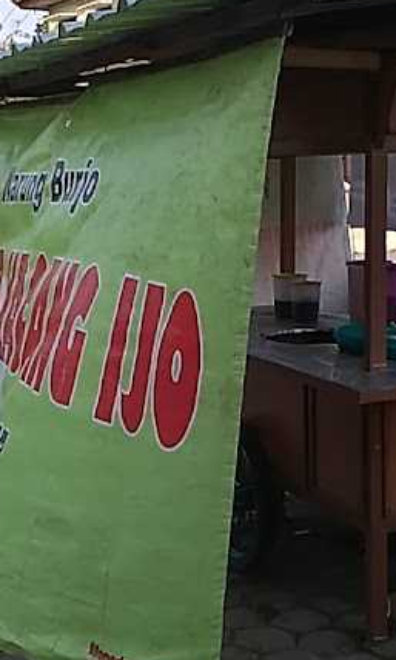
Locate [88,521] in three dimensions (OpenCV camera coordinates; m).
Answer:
(-0.28, 0.49, 2.90)

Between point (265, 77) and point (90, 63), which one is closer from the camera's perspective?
point (265, 77)

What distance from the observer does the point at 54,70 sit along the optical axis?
4200 mm

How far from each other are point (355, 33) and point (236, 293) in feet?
4.74

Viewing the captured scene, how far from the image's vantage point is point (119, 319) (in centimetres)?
290

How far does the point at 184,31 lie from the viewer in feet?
10.1

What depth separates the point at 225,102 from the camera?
2679 millimetres

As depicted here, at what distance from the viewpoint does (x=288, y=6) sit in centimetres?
253

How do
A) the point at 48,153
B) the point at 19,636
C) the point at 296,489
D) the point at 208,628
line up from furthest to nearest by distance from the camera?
the point at 296,489
the point at 48,153
the point at 19,636
the point at 208,628

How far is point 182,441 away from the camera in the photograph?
2588 millimetres

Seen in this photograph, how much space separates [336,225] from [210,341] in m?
3.23

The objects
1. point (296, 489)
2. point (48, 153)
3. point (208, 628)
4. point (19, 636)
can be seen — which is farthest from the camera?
point (296, 489)

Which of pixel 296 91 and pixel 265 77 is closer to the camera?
pixel 265 77

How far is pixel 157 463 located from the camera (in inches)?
105

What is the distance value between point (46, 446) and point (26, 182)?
3.66ft

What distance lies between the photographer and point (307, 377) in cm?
405

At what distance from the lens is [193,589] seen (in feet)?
8.31

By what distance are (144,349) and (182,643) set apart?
27.7 inches

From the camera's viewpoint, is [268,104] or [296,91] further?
[296,91]

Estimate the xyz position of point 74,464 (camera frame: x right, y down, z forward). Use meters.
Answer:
(-0.33, 0.36, 3.02)

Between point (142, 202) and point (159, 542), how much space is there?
2.84ft

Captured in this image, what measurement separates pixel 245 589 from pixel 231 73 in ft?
8.55

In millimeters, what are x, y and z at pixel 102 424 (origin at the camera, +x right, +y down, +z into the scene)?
(-244, 243, 2913)
